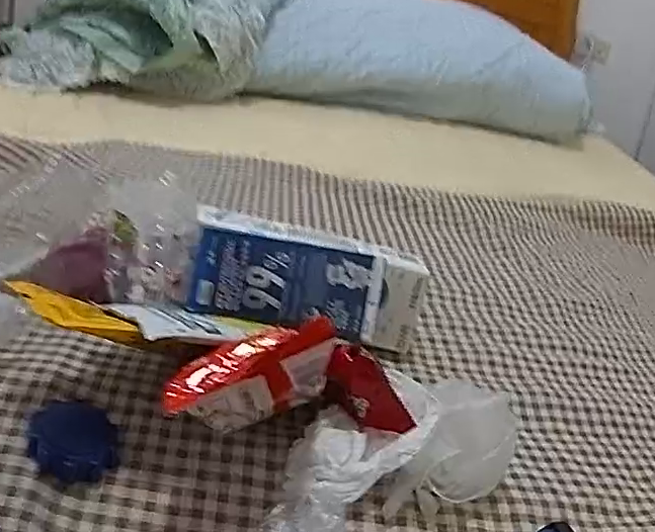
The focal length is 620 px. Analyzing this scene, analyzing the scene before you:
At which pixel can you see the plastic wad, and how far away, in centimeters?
(399,463), 32.1 centimeters

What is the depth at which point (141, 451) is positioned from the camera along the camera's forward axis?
32.6 cm

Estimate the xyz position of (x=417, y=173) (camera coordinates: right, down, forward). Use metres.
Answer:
(0.142, -0.147, 0.973)

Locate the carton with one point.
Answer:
(308, 286)

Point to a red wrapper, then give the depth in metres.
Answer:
[277,377], 0.286 metres

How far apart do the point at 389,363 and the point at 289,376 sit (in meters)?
0.204

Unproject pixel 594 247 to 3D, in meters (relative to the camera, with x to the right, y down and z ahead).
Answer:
(0.382, -0.036, 0.838)

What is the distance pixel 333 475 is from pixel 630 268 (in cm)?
64.3

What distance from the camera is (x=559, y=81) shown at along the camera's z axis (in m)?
1.366

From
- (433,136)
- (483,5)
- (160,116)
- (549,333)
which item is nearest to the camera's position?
(549,333)

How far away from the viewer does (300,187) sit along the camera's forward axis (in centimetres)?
80.8

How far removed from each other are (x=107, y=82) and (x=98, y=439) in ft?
3.721

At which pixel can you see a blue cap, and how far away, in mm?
(72, 445), 300 mm

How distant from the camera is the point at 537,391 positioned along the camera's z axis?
481 mm

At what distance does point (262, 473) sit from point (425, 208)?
20.85 inches

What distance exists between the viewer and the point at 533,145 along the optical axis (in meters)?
1.368

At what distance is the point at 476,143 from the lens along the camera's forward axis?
49.58 inches

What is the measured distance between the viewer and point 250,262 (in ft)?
1.360

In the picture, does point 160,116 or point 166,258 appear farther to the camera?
point 160,116

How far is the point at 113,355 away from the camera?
0.400 meters

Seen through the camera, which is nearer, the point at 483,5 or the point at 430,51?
the point at 430,51
